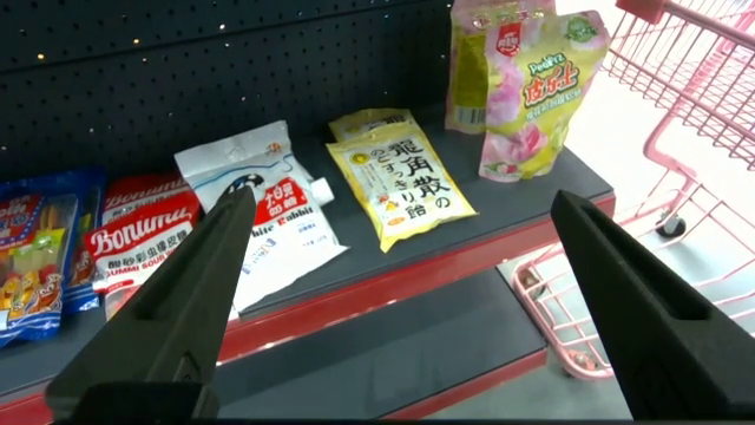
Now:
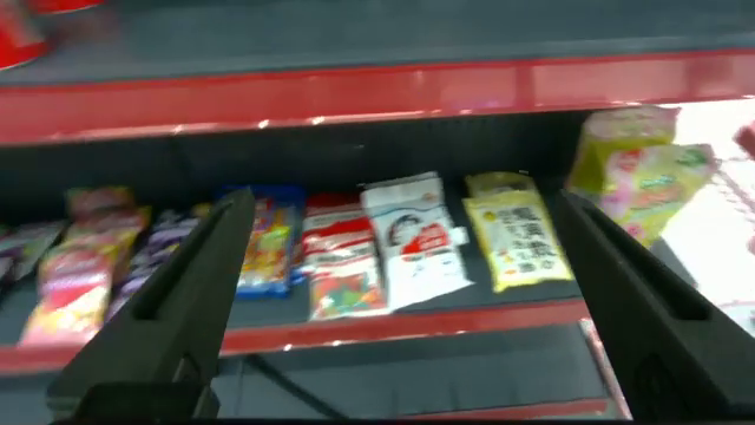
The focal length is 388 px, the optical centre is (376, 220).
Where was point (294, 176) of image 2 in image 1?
[75, 158]
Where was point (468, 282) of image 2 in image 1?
[341, 249]
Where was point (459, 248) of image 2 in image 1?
[321, 208]
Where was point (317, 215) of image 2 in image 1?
[120, 205]
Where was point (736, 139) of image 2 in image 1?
[620, 5]
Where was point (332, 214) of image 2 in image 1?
[141, 200]
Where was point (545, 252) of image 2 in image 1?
[438, 187]
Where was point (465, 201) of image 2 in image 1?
[329, 146]
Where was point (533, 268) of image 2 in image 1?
[426, 210]
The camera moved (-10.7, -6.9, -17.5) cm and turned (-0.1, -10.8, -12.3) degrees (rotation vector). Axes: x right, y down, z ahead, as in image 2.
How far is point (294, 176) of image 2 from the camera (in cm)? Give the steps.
Same point in image 1: (75, 158)
Lens distortion: small
Without the rotation = (75, 158) rotated by (0.1, 10.8, 12.3) degrees = (195, 116)
Shift in x = 195 - 294 = -99 px
Pixels from centre = 195 - 376 = -181 px
Depth = (focal length × move right - pixels from centre × move ahead) / shift = (388 × (-10.7) - (-181) × (-17.5)) / (-99) = (-4151.6 - 3167.5) / (-99) = -7319.1 / (-99) = 73.9 cm
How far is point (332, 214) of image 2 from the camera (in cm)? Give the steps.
Same point in image 1: (141, 200)
Lens distortion: small
Without the rotation = (141, 200) rotated by (0.1, 10.8, 12.3) degrees = (240, 163)
Shift in x = 240 - 332 = -92 px
Pixels from centre = 240 - 376 = -136 px
Depth = (focal length × move right - pixels from centre × move ahead) / shift = (388 × (-10.7) - (-136) × (-17.5)) / (-92) = (-4151.6 - 2380) / (-92) = -6531.6 / (-92) = 71.0 cm
